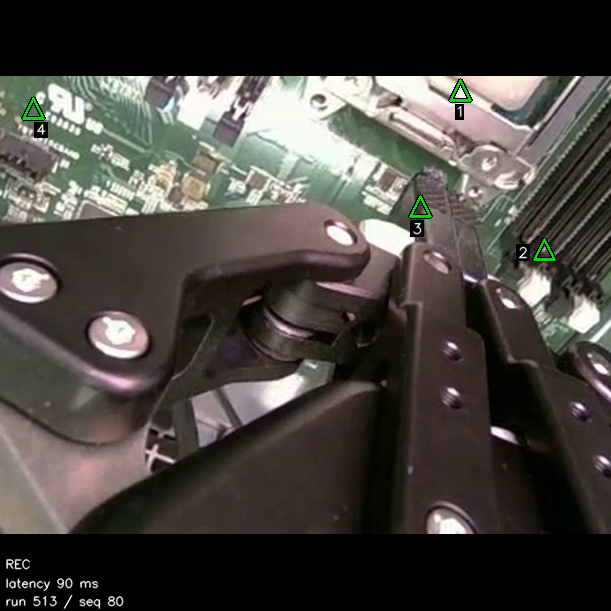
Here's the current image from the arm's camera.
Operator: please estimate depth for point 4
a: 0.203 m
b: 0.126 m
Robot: a: 0.203 m
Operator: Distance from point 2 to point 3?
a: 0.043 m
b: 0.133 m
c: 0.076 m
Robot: c: 0.076 m
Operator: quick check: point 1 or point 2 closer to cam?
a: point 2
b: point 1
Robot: b: point 1
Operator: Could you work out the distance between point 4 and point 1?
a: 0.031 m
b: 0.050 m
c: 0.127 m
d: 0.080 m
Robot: c: 0.127 m
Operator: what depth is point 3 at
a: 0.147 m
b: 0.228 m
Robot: a: 0.147 m
